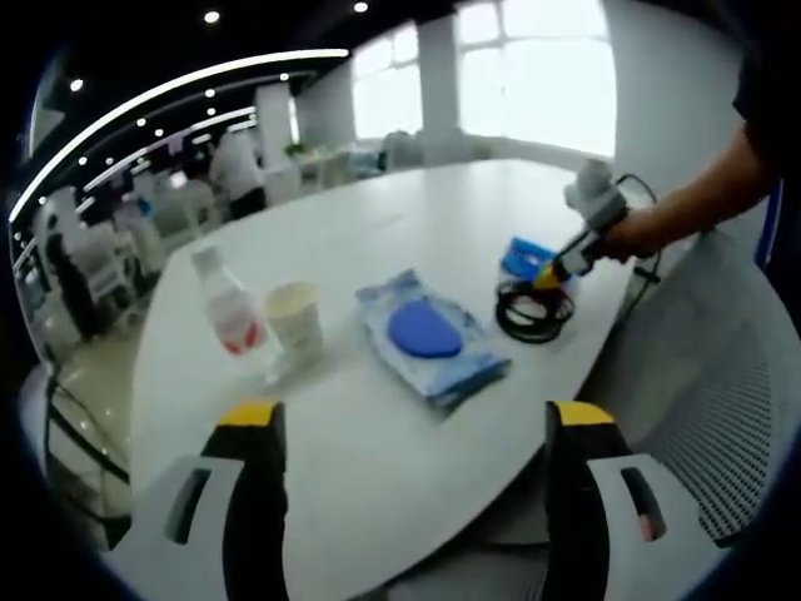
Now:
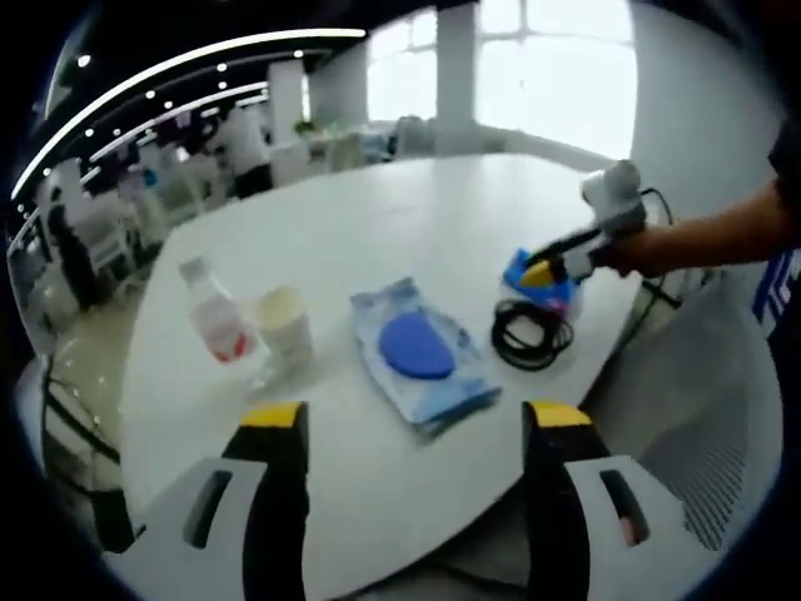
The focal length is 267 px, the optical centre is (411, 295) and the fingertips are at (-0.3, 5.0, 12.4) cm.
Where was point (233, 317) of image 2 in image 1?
[244, 307]
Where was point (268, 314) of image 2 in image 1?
[278, 307]
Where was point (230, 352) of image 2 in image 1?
[241, 342]
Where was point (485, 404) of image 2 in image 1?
[497, 376]
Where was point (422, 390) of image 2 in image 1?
[434, 367]
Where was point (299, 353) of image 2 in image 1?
[311, 344]
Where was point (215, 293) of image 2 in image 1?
[229, 285]
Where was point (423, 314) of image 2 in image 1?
[428, 302]
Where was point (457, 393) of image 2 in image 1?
[468, 368]
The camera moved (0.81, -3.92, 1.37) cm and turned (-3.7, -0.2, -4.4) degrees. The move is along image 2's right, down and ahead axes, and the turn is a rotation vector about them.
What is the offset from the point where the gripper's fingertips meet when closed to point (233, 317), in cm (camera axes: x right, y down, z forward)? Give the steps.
In image 1: (244, 307)
Lens distortion: too large to triangulate
Estimated depth ~ 21.5 cm
Right of the camera ~ -17.2 cm
Down from the camera ~ 2.1 cm
Offset = (right, down, depth) - fingertips = (-17.2, 2.1, 21.5) - (-0.3, 5.0, 12.4) = (-16.9, -2.9, 9.1) cm
Between the fingers? no
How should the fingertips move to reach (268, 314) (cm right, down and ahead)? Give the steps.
In image 1: (278, 307)
Lens distortion: too large to triangulate
Estimated depth ~ 26.7 cm
Right of the camera ~ -16.0 cm
Down from the camera ~ 2.2 cm
Offset = (right, down, depth) - fingertips = (-16.0, 2.2, 26.7) - (-0.3, 5.0, 12.4) = (-15.7, -2.8, 14.3) cm
Between the fingers? no
